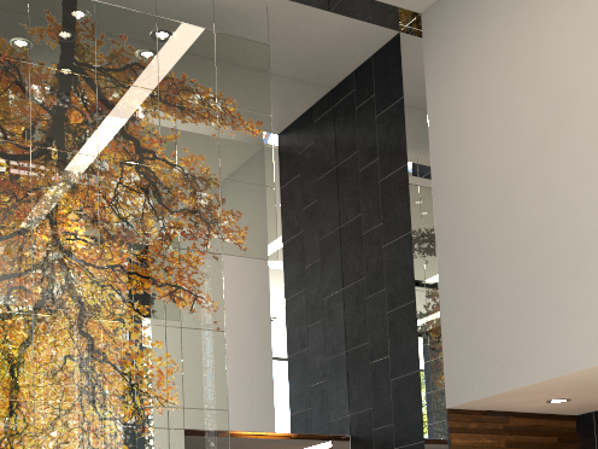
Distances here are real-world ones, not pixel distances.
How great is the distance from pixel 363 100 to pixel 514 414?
9.96 feet

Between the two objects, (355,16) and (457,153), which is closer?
(457,153)

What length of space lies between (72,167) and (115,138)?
0.40 meters

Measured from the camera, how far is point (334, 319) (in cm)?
902

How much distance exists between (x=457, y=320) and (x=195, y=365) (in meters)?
1.95

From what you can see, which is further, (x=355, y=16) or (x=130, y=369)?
(x=355, y=16)

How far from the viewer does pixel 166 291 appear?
24.0ft

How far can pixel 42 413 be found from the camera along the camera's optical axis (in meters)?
6.60

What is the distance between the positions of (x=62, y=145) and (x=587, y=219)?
3.48 metres

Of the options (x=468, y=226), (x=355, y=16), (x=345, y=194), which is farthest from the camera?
(x=345, y=194)

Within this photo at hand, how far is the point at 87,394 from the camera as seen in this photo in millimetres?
6778

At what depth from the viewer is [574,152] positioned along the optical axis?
6.86m

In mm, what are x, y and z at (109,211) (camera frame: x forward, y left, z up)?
(7289, 1284, 70)

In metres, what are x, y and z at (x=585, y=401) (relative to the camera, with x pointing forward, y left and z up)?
(7.57, -2.13, -1.28)

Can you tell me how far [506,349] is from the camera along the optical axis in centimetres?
712

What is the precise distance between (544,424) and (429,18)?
10.7ft

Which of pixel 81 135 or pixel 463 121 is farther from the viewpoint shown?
pixel 463 121

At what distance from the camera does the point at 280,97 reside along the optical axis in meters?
9.47

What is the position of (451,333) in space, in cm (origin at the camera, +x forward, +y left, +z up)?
(770, -113, -80)

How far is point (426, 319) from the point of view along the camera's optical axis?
8.01 metres

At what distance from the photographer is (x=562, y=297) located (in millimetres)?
6726

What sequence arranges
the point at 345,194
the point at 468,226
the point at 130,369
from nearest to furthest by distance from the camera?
the point at 130,369, the point at 468,226, the point at 345,194

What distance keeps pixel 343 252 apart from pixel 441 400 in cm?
200
